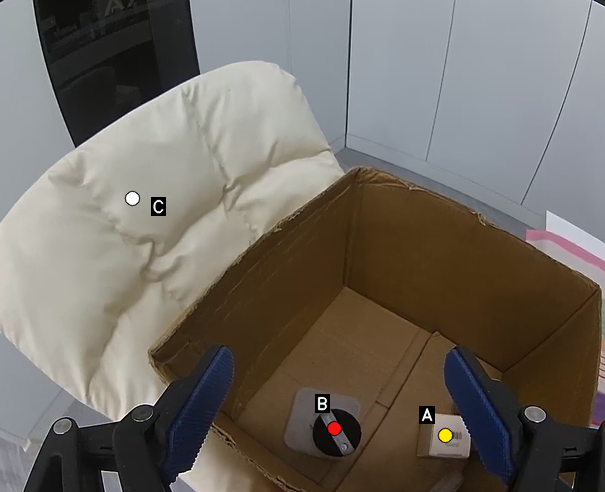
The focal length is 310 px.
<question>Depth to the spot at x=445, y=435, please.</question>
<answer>0.27 m from the camera.</answer>
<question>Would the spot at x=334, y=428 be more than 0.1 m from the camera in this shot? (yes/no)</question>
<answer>Yes.</answer>
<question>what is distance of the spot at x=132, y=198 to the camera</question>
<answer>It's about 0.31 m away.</answer>
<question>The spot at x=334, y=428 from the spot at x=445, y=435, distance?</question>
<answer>~0.13 m</answer>
